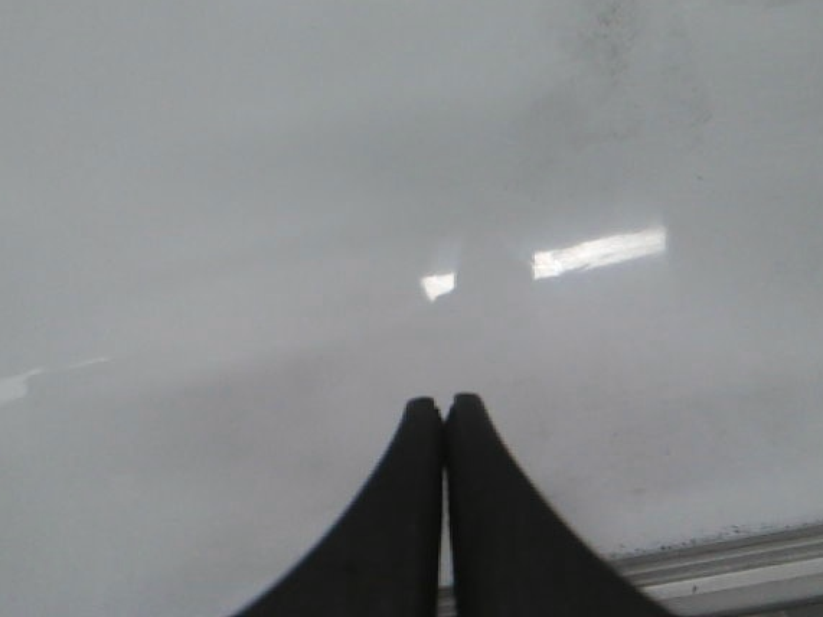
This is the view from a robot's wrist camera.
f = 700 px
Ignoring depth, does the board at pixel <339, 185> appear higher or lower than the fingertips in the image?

higher

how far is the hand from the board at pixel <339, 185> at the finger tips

about 10.2 centimetres

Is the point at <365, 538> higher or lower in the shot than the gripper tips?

lower

